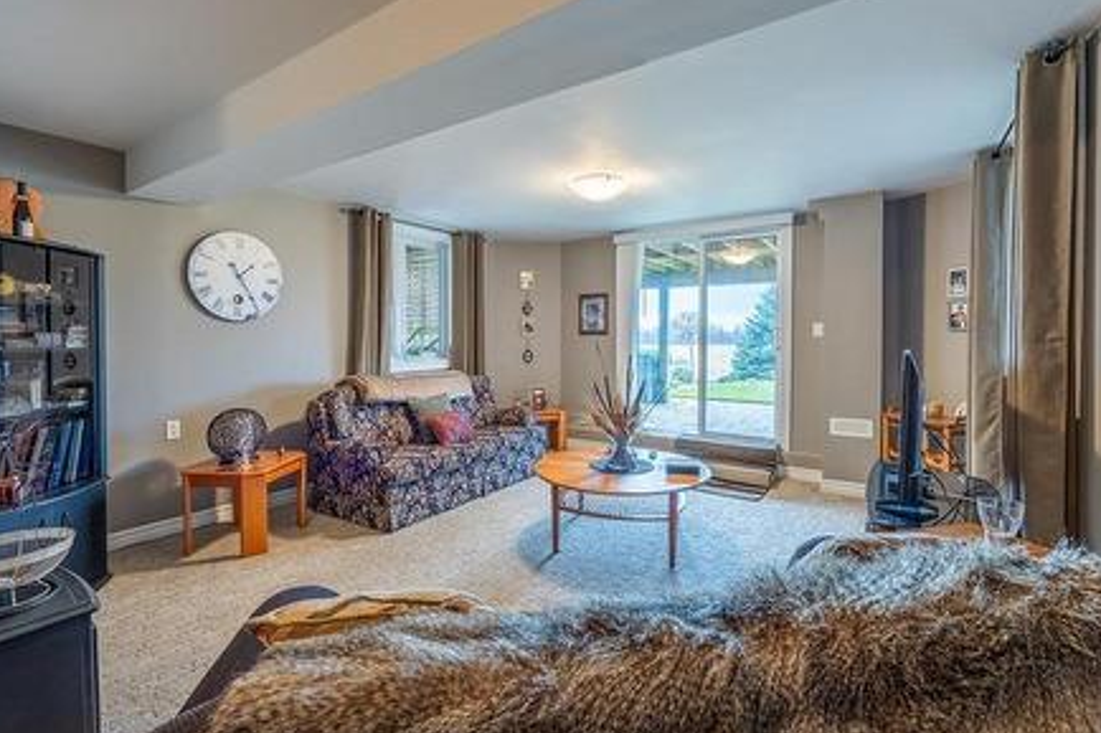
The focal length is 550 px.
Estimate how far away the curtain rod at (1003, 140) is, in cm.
293.8
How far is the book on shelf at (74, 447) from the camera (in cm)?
277.7
